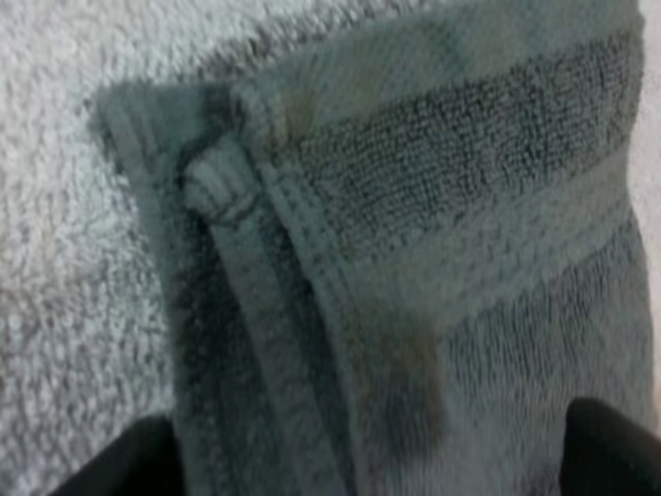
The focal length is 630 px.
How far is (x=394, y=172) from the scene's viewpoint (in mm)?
122

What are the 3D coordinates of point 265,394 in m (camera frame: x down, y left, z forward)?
(0.023, 0.013, 0.108)

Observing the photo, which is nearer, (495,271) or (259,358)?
(259,358)

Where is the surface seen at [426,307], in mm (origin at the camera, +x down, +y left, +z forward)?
(10, -17, 126)

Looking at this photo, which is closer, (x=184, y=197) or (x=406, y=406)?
(x=184, y=197)

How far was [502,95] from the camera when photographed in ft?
0.451

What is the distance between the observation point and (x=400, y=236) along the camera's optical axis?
0.123 meters

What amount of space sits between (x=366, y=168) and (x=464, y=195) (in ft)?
0.088

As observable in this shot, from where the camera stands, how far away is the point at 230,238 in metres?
0.103

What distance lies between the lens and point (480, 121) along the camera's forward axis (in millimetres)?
135

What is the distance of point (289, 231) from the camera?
108 millimetres

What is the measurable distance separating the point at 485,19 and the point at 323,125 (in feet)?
0.164

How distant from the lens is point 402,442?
125 mm

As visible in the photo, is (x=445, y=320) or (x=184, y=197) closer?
(x=184, y=197)

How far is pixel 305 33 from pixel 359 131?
0.033 m

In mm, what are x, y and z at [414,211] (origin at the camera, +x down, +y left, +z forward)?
(-10, -14, 125)

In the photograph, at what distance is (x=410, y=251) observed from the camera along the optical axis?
125 millimetres

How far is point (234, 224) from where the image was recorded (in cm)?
10.2

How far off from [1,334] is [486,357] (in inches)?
3.74

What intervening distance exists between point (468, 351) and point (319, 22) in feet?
0.258
